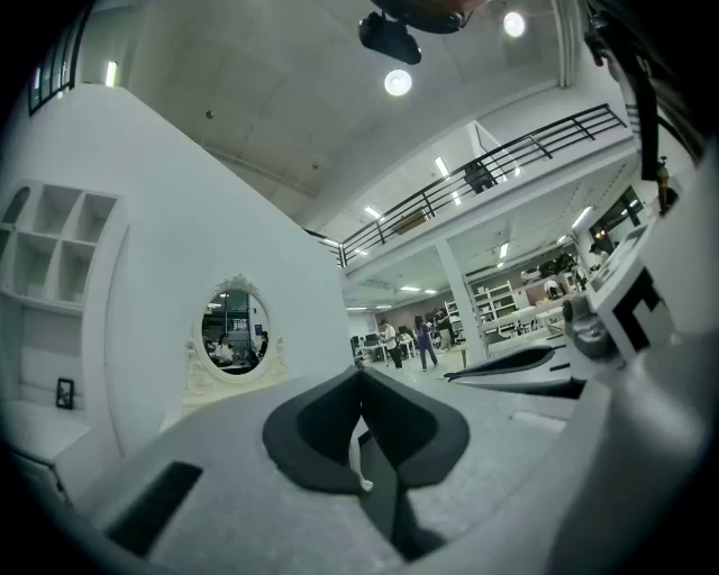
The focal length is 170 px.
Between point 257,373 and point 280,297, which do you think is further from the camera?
point 280,297

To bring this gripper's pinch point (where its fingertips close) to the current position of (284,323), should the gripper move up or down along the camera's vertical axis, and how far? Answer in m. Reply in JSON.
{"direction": "down", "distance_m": 0.256}

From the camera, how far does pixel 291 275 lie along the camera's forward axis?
1411mm

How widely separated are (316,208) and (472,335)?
5660 mm

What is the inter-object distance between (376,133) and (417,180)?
187.6 cm

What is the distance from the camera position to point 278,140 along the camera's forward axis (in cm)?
333.6

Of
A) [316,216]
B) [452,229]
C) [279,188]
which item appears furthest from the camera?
[316,216]

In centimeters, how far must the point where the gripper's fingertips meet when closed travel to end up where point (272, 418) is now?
7.1

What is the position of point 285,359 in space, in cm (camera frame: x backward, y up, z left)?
(-111.7, -55.8, 54.1)

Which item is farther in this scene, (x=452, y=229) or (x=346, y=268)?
(x=346, y=268)

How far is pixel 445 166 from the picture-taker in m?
4.227

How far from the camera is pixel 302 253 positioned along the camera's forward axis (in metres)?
1.601

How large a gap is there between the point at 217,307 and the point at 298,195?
530.4cm

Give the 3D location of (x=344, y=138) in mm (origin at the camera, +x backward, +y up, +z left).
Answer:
(-3632, 3826, 413)

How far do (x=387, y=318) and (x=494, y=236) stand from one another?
4.198m

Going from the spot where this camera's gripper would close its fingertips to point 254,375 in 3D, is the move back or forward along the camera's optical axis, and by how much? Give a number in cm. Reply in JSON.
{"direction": "forward", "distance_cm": 79.5}

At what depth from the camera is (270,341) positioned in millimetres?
1072

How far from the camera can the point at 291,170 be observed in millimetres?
4227

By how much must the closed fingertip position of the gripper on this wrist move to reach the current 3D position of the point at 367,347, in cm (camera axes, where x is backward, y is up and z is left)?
(-536.4, -209.7, -25.6)

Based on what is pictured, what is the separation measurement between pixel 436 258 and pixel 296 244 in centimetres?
366.8

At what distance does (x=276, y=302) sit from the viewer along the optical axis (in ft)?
4.020

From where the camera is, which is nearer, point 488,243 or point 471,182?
point 471,182

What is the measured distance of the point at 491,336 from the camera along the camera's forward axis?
8.317ft

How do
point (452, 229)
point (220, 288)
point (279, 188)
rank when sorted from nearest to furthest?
point (220, 288)
point (452, 229)
point (279, 188)

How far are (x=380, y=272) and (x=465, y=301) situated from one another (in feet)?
6.861

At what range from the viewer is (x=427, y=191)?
3423mm

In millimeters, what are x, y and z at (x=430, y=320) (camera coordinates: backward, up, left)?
(-5854, -1352, -2592)
